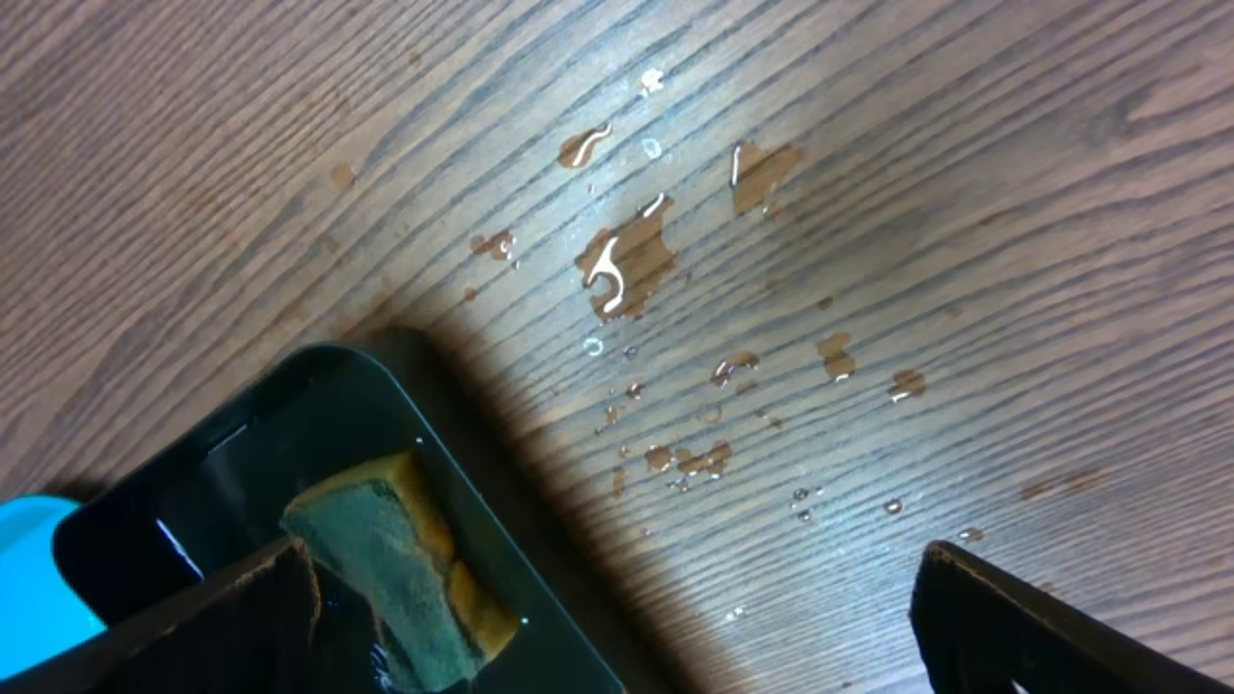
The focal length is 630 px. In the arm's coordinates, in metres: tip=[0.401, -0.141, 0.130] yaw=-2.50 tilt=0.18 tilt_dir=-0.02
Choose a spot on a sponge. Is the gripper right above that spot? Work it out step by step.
Sponge: pixel (367, 519)
Going straight down, the gripper lands at: (668, 323)
Error right in the image ~ -0.107 m
Error up in the image ~ -0.072 m
Image right, in the arm's axes = (cos(yaw), sin(yaw)) = (cos(-2.50), sin(-2.50)) = (-0.801, -0.598)
Image up, in the arm's axes = (-sin(yaw), cos(yaw)) = (0.598, -0.801)
Move = error right * image right + error up * image up = -0.107 * (-0.801, -0.598) + (-0.072) * (0.598, -0.801) = (0.043, 0.122) m
Goal = tip + move = (0.401, -0.141) + (0.043, 0.122) = (0.444, -0.019) m
Distance to move = sqrt(0.043**2 + 0.122**2) = 0.129 m
Lined up (within 0.02 m)? 0.129 >= 0.02, so no
